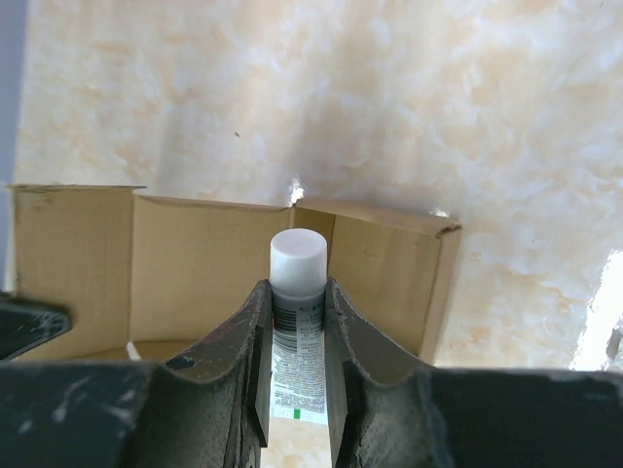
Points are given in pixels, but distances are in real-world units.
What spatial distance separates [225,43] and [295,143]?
0.401 ft

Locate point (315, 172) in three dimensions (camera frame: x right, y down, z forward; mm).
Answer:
(4, -55, 326)

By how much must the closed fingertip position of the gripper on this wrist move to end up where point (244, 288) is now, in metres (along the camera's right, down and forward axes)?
(-0.042, 0.015, 0.112)

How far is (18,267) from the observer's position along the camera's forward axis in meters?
0.20

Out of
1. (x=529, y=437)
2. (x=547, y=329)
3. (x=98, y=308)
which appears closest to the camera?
(x=529, y=437)

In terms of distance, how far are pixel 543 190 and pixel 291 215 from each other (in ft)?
0.57

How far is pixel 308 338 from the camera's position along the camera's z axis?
5.52 inches

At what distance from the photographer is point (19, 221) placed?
7.68 inches

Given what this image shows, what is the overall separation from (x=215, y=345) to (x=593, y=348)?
27.4 centimetres

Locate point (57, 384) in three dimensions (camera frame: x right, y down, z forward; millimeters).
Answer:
(-22, 13, 33)

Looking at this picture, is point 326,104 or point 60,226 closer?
point 60,226

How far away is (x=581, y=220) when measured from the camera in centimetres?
25.1

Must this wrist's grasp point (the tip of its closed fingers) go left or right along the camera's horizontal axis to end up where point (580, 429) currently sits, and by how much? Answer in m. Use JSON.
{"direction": "right", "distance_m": 0.026}

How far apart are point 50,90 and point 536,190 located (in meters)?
0.54

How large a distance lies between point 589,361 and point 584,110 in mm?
167

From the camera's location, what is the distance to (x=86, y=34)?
16.85 inches

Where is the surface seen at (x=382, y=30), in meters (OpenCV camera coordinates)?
(0.055, -0.161, 0.295)

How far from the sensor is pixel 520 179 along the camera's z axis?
26.4 cm

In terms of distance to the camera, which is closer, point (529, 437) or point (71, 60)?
point (529, 437)

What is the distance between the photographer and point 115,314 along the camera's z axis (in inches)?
9.58

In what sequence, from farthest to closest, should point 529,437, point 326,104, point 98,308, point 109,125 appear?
1. point 109,125
2. point 326,104
3. point 98,308
4. point 529,437

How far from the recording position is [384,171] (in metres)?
0.30

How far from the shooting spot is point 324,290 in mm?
133

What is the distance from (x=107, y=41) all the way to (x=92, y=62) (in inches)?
1.23

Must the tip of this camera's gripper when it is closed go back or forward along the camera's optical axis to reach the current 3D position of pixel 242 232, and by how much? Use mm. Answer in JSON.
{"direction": "forward", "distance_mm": 105}

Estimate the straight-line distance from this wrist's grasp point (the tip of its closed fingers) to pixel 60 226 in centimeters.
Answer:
14.8

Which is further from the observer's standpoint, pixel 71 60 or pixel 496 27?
pixel 71 60
